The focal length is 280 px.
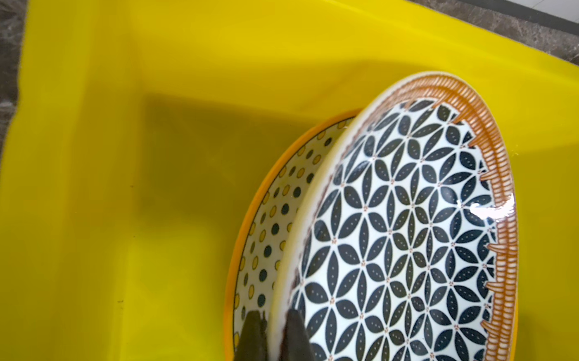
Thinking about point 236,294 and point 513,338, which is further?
point 513,338

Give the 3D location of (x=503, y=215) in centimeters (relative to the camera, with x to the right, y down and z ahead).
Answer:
(14.3, 2.2, 19.8)

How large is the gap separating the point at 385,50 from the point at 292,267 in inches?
3.51

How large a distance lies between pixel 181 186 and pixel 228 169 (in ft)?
0.093

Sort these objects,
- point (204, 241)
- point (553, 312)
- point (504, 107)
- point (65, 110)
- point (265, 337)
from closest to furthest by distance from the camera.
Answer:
point (65, 110) < point (265, 337) < point (204, 241) < point (504, 107) < point (553, 312)

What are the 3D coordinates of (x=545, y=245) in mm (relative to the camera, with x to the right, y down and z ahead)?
(225, 53, 263)

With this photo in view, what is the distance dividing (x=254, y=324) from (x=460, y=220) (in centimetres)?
16.8

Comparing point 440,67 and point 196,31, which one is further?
point 440,67

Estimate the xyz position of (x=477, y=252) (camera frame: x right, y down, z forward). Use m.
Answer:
(0.127, 0.045, 0.201)

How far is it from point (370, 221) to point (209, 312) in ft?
0.326

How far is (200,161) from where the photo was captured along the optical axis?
0.511 ft

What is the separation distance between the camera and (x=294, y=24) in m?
0.097

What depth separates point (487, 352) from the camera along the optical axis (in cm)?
19.4

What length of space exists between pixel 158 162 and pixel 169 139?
0.52 inches

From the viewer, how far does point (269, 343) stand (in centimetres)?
7.6

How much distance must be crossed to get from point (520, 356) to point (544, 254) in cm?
8.5

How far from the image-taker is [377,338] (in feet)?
0.534

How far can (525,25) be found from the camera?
324 mm

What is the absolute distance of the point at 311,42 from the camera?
107 mm

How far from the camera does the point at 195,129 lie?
0.511 feet

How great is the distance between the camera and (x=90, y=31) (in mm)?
61

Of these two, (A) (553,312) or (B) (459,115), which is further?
(A) (553,312)

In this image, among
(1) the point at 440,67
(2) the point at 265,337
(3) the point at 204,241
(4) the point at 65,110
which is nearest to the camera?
(4) the point at 65,110
